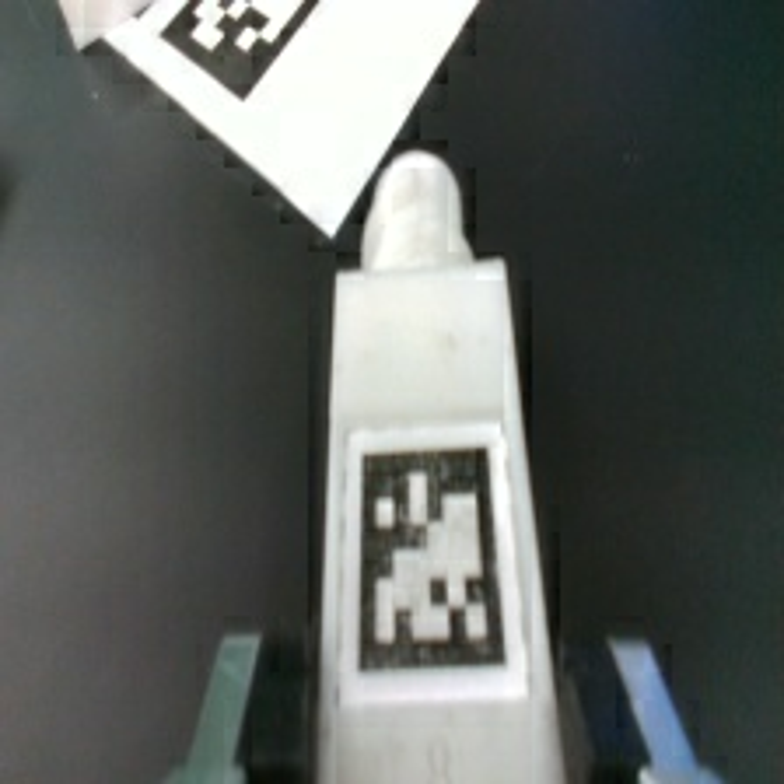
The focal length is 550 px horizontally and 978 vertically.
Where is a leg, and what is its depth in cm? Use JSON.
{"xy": [428, 421], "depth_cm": 7.8}
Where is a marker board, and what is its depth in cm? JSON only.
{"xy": [299, 89], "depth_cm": 17.8}
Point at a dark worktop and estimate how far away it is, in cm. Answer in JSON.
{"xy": [106, 421], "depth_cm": 13.7}
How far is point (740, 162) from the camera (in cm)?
14.1
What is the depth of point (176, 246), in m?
0.16
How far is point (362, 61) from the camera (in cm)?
17.9
